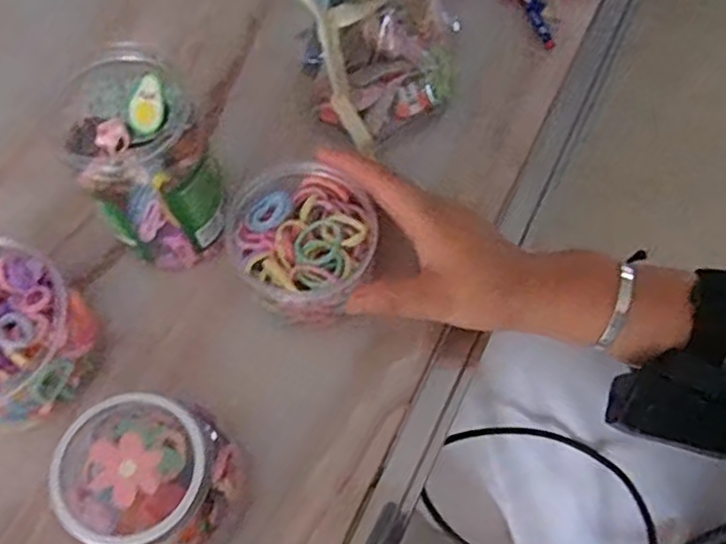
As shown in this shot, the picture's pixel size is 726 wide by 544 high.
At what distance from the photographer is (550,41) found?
0.496 m

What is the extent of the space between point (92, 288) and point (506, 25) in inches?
13.45

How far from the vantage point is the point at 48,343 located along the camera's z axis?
1.224 feet

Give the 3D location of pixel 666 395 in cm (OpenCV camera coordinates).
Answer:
(15.9, 6.5, 34.7)

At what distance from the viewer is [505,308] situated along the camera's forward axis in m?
0.367

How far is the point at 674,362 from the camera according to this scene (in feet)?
1.142

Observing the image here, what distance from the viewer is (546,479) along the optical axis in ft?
1.520

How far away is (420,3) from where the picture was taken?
469 millimetres

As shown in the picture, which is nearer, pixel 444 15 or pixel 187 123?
pixel 187 123

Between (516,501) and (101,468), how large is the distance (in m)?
0.298

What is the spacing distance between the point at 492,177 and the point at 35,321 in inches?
11.74

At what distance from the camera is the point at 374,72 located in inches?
17.92

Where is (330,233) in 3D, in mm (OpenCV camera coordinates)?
(-18, -21, 384)

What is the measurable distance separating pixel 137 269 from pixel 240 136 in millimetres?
135

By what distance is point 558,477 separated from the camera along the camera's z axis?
1.507ft

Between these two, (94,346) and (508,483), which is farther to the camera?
(508,483)

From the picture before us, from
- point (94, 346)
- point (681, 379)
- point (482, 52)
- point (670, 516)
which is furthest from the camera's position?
point (482, 52)

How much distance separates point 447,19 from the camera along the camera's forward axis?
1.574 ft

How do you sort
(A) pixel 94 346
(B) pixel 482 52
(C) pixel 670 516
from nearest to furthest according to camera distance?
(A) pixel 94 346, (C) pixel 670 516, (B) pixel 482 52

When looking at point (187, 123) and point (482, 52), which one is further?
point (482, 52)

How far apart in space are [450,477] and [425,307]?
23.3 centimetres

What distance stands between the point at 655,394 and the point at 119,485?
0.268 m

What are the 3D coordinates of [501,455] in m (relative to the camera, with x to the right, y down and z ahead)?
(0.098, 0.129, 0.468)
